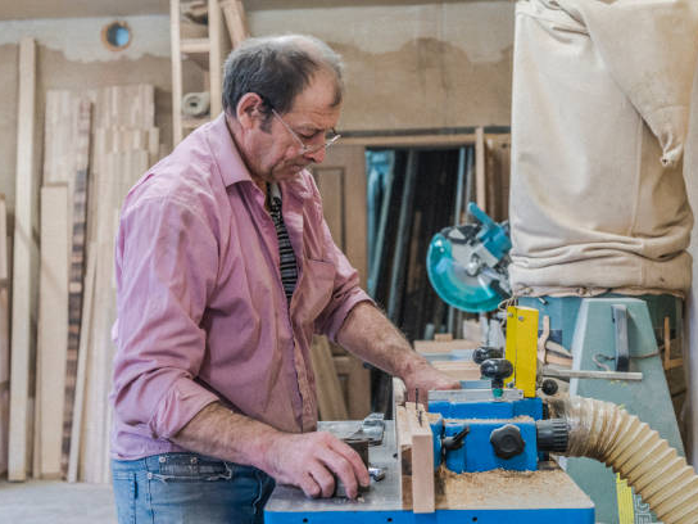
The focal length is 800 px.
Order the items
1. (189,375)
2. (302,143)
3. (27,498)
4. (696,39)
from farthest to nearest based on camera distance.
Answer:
(27,498), (696,39), (302,143), (189,375)

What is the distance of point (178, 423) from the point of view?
1.27m

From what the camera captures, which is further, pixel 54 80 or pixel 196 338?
pixel 54 80

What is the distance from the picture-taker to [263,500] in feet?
4.86

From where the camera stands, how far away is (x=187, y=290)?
53.3 inches

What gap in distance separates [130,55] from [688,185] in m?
3.60

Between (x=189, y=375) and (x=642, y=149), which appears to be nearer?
(x=189, y=375)

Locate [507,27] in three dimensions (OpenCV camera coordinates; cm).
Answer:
(97, -143, 488)

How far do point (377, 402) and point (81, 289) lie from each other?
6.74ft

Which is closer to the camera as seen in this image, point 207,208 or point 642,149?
point 207,208

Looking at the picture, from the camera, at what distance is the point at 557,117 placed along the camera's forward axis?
7.43ft

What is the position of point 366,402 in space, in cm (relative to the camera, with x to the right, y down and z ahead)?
(11, 85, 485)

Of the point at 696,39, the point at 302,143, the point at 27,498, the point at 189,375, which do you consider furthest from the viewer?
the point at 27,498

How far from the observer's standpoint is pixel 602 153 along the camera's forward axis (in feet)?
7.15

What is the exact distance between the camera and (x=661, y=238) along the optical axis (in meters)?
2.17

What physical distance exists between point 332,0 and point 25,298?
2.55 m

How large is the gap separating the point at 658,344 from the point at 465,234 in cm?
139

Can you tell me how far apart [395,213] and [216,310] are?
181 inches

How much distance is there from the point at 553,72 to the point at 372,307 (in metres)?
0.90

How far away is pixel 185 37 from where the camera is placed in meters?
4.42

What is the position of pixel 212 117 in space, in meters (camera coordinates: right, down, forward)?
(-0.74, -0.79, 4.32)

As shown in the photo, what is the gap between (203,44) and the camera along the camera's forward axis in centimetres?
431

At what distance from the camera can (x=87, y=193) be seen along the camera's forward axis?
187 inches
